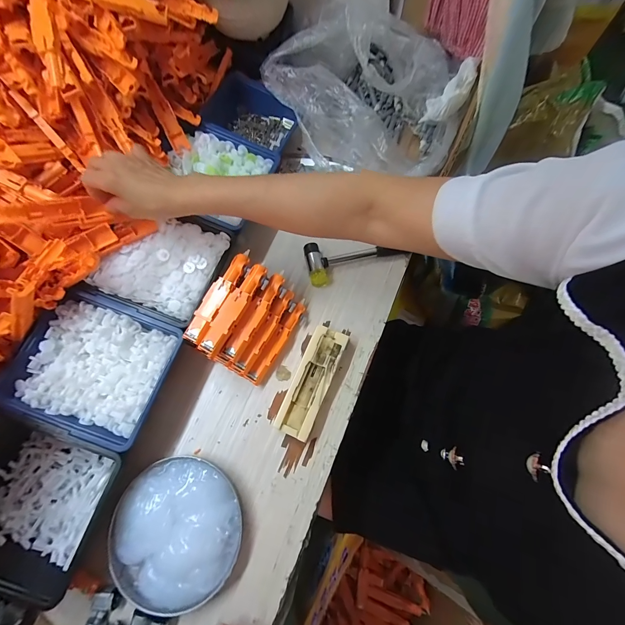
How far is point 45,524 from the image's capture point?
1.102ft

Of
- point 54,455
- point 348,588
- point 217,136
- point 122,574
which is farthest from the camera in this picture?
point 348,588

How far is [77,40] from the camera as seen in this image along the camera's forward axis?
35.0 centimetres

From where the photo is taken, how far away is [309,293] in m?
0.445

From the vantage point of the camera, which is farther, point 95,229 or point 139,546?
point 95,229

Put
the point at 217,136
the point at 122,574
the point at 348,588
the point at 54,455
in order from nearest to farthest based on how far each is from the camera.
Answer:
the point at 122,574
the point at 54,455
the point at 217,136
the point at 348,588

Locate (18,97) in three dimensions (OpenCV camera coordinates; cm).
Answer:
(-33.5, -24.5, 34.3)

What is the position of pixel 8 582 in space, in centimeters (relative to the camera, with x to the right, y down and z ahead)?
(-29.6, 26.2, 29.3)

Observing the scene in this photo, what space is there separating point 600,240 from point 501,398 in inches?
9.22

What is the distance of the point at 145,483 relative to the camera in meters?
0.348

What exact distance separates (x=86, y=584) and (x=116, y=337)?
0.881 ft

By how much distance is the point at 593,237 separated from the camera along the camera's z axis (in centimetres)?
17.4

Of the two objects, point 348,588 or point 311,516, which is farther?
point 348,588

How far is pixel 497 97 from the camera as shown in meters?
0.400

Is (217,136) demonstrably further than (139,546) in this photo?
Yes

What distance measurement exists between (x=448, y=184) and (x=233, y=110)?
45.3 cm

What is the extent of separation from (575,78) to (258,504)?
4.110 feet

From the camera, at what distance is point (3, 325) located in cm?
32.3

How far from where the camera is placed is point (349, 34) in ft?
1.420

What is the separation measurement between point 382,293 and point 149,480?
1.216ft

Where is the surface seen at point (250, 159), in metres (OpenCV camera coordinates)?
(-0.094, -0.228, 0.457)

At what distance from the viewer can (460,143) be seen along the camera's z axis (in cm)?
42.8

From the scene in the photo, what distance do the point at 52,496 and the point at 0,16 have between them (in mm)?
549
